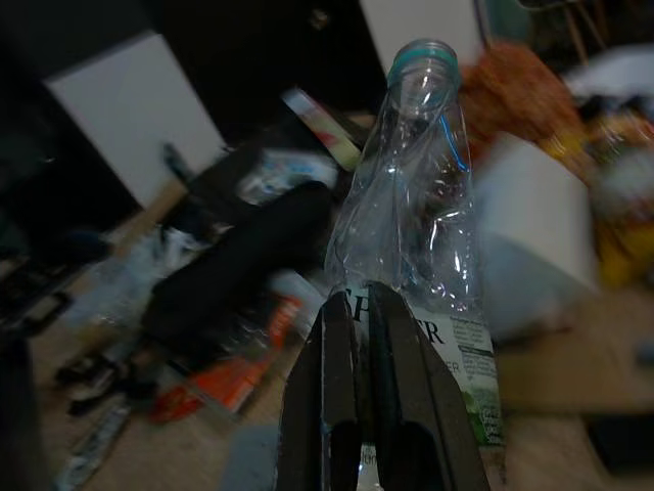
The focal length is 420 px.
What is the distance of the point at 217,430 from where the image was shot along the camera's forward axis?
292mm

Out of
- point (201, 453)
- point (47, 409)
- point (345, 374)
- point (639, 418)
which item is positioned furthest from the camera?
point (47, 409)

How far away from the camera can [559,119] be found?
0.301 metres

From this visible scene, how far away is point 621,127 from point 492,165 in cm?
8.3

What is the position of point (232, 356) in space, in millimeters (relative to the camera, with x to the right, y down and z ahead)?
(-72, 91, 322)

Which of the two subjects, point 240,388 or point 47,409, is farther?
point 47,409

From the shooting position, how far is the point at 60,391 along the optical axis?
17.24 inches

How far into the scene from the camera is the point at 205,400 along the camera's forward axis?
312mm

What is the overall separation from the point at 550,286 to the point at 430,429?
0.478ft

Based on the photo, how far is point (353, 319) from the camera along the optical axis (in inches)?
3.73

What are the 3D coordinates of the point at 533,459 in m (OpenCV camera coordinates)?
(0.093, 0.098, 0.185)

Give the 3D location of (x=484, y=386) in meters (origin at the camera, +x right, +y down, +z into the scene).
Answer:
(0.041, 0.038, 0.106)

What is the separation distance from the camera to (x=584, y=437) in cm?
18.3

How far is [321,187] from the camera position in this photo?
39.3 cm

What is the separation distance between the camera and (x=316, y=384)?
0.076 m

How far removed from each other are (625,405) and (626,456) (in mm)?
24

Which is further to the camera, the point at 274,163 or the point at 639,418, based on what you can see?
the point at 274,163

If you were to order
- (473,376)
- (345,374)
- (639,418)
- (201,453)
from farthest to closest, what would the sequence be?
(201,453), (639,418), (473,376), (345,374)

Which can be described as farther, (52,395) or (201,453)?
(52,395)

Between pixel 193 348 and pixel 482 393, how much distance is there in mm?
276

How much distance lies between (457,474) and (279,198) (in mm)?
368

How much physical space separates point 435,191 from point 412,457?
0.084 metres

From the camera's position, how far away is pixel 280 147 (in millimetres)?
529
